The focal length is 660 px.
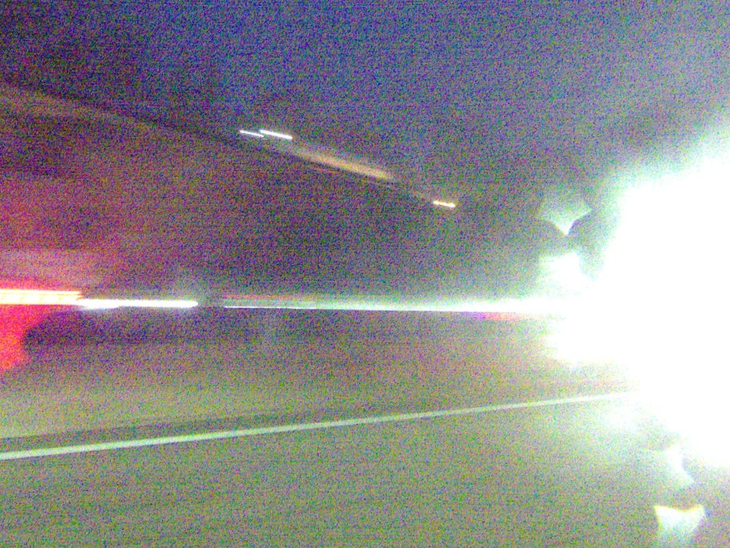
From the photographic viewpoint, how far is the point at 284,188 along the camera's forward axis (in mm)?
34107

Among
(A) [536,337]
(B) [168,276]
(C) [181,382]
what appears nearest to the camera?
(C) [181,382]

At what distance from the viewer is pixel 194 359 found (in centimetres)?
822

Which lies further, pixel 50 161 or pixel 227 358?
pixel 50 161

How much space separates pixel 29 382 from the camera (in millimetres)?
7030

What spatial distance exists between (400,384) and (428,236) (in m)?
29.6

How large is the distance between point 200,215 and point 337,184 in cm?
1101

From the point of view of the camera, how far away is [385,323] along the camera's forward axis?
1189 centimetres

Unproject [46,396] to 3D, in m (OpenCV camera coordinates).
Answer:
(-3.52, 1.31, 7.10)

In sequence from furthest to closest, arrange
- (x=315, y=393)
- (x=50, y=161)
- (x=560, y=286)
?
(x=560, y=286), (x=50, y=161), (x=315, y=393)

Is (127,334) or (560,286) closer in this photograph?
(127,334)

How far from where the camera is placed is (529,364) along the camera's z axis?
12.2 meters

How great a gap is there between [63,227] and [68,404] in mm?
18064

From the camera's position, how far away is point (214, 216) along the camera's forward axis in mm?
29782

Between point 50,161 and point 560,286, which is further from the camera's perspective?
point 560,286

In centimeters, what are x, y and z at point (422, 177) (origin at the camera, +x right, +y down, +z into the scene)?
(364, -595, 4341)

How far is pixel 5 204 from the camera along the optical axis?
70.1 ft

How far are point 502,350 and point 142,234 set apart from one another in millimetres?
18647

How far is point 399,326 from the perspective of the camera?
11737 mm

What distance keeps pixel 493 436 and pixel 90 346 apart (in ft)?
15.4

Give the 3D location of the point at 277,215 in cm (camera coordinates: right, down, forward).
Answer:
(-445, -284, 3380)

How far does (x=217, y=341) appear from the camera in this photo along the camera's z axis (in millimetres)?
8440

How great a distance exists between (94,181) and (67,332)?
17.8 metres
